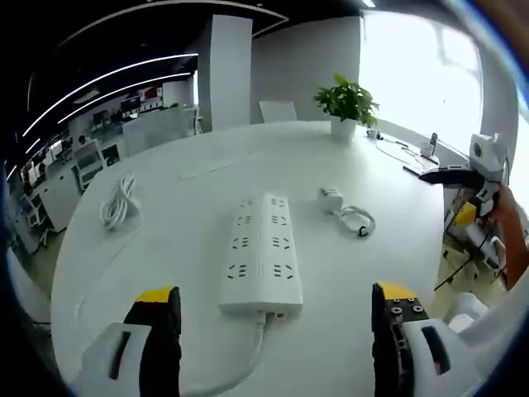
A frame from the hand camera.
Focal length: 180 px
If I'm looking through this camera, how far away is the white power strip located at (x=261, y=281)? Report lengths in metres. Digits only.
0.173
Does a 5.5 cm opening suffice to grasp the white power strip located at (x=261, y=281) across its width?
no
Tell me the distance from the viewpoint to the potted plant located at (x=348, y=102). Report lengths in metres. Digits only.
0.680
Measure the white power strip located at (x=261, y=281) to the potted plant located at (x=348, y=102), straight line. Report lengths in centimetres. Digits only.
86.0
